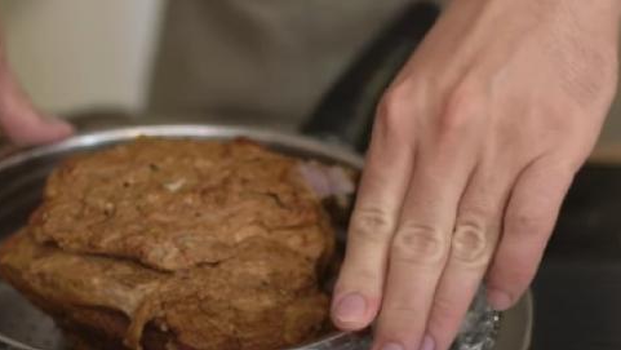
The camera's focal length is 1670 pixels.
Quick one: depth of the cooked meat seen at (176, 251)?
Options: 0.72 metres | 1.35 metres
0.72 metres
